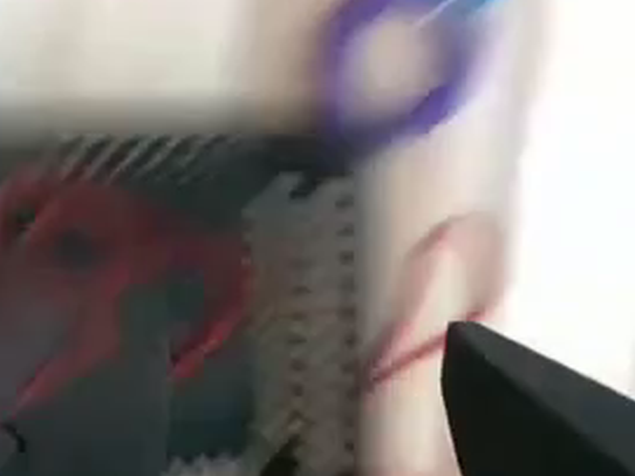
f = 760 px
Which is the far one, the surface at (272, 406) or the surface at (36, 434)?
The surface at (272, 406), by depth.
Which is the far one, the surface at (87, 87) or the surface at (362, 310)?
The surface at (362, 310), by depth.
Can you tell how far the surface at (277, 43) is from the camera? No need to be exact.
The camera is 220 millimetres from the surface at (277, 43).
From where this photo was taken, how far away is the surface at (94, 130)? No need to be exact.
I'd say 203 millimetres.
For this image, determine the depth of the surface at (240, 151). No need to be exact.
The depth is 219 millimetres.
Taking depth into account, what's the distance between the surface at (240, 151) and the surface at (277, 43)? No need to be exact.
I get 33 millimetres.
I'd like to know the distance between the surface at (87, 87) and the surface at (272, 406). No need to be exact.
Roughly 109 millimetres.
